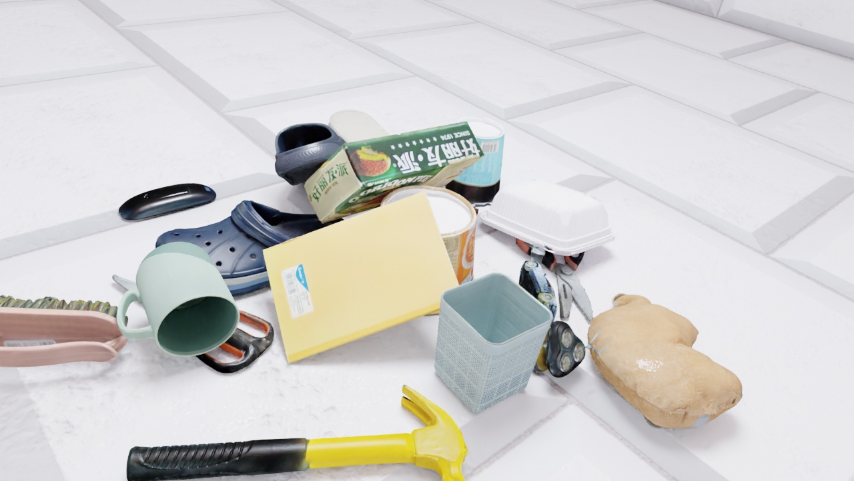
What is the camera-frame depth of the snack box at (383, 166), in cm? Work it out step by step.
Opposite edges: (305, 192), (476, 138)
Real span across the view ≈ 24.6 cm
Span in pixels = √((476 - 305)² + (192 - 138)²) = 179 px
Focal length ≈ 610 px
Depth = focal length × real span / span in pixels = 610 × 24.6 / 179 = 83.8 cm
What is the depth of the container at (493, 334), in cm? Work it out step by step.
Opposite edges: (491, 273), (491, 406)
Real span across the view ≈ 14.1 cm
Span in pixels = 406 - 273 = 133 px
Depth = focal length × real span / span in pixels = 610 × 14.1 / 133 = 64.7 cm
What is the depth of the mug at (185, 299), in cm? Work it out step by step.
Opposite edges: (116, 314), (239, 314)
Real span across the view ≈ 13.0 cm
Span in pixels = 239 - 116 = 123 px
Depth = focal length × real span / span in pixels = 610 × 13.0 / 123 = 64.5 cm
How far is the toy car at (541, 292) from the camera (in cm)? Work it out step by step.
Opposite edges: (525, 261), (555, 318)
Real span across the view ≈ 8.2 cm
Span in pixels = √((555 - 525)² + (318 - 261)²) = 64 px
Depth = focal length × real span / span in pixels = 610 × 8.2 / 64 = 78.2 cm
